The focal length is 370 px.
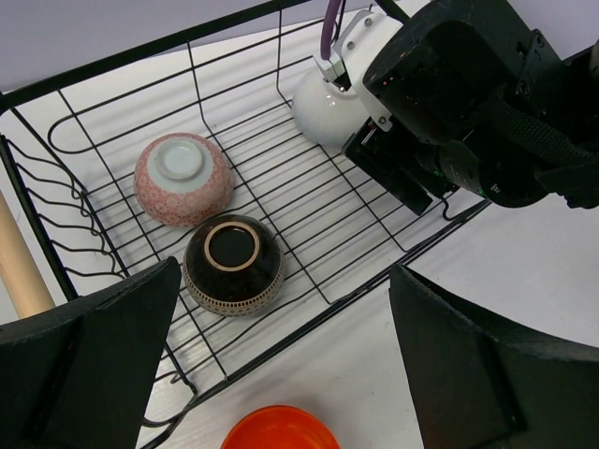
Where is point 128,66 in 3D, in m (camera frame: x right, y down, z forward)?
(-0.243, -0.230, 0.521)

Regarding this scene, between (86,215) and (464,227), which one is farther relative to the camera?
(464,227)

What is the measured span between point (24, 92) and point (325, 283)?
35.5 centimetres

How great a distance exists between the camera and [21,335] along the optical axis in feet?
0.238

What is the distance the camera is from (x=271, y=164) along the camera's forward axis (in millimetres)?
492

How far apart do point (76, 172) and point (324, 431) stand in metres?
0.408

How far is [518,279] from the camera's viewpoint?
48.6 centimetres

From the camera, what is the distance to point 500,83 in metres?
0.171

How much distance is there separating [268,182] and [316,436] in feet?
0.970

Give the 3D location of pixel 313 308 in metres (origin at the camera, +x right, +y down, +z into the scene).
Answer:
(0.017, 0.096, 0.433)

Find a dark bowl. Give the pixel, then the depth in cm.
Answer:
(233, 265), 35.2 cm

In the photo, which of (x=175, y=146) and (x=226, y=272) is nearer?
(x=226, y=272)

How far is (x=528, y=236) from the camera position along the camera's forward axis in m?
0.513

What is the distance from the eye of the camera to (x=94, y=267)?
1.349ft

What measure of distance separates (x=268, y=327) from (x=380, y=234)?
0.615 ft

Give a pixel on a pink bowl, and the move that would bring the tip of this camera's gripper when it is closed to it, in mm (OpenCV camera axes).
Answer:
(182, 177), offset (-117, -70, 240)

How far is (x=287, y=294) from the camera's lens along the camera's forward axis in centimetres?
43.4

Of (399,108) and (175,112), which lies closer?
(399,108)

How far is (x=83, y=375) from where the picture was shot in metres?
0.085
